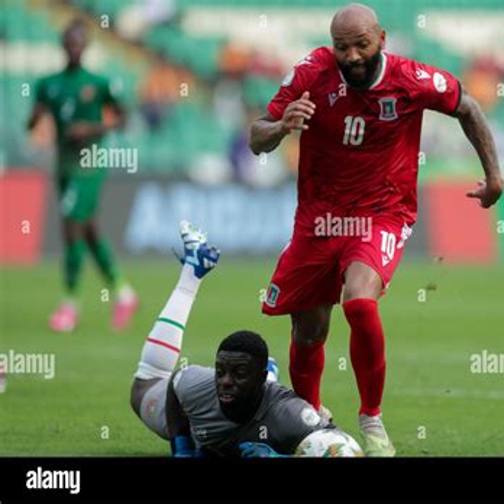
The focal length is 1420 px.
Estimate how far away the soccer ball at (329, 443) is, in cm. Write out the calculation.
Edge pixels: (295, 450), (363, 450)
Real size: about 35.1 cm
Size in pixels = 363 - 295 = 68 px
Distance = focal length * real size / size in pixels = 1420 * 35.1 / 68 = 733.0 cm
